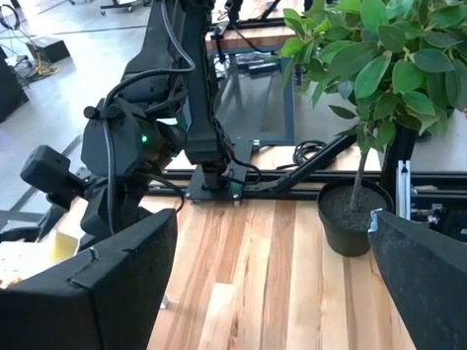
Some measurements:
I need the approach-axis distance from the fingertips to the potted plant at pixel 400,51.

I'd say 22.1 centimeters.

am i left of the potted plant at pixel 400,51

Yes

